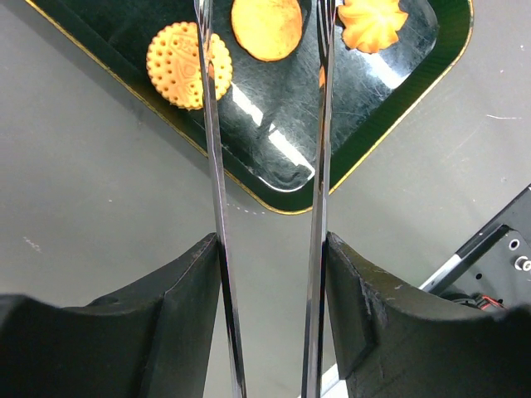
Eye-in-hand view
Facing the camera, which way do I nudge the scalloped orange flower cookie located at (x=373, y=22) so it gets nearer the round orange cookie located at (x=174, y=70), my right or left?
right
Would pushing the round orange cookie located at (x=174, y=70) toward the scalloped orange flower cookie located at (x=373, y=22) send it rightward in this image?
yes
